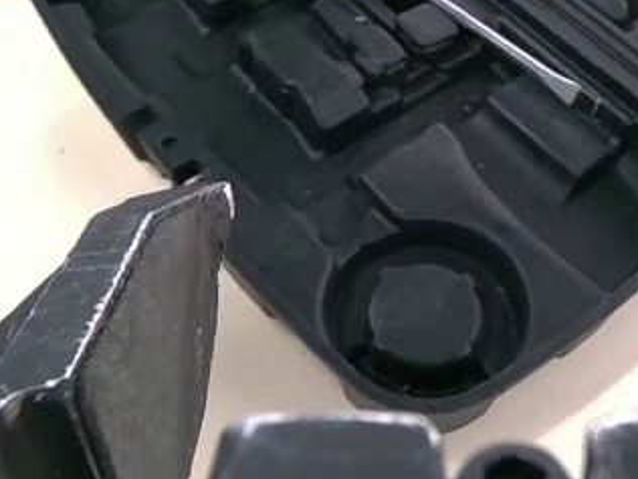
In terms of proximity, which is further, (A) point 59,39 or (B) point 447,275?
(A) point 59,39

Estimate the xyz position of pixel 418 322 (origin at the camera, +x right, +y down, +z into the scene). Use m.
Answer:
(0.029, 0.023, 0.228)

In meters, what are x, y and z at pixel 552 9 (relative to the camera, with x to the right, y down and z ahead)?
(0.085, -0.084, 0.280)

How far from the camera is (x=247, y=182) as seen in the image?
26.6 cm

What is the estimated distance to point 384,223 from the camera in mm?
246

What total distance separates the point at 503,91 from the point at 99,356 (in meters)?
0.232

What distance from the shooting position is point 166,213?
8.5cm

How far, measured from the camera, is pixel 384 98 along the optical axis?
275 mm

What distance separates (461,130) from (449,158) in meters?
0.022

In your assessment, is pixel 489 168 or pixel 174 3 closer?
pixel 489 168

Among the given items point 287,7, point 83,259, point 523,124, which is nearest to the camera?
point 83,259

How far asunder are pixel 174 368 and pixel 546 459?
0.135ft

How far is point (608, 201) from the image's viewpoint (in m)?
0.254

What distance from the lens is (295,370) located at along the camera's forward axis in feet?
0.800

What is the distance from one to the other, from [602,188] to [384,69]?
0.084 m

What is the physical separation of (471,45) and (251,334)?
0.421ft

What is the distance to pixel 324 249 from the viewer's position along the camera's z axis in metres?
0.239

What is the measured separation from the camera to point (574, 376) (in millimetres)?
238

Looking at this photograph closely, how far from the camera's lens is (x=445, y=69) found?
282mm

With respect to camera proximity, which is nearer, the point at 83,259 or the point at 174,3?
the point at 83,259

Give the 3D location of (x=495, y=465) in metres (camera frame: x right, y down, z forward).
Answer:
(0.012, 0.015, 0.053)

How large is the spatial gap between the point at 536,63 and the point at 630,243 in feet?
0.235

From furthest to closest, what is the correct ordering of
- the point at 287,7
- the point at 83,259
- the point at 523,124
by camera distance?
the point at 287,7, the point at 523,124, the point at 83,259
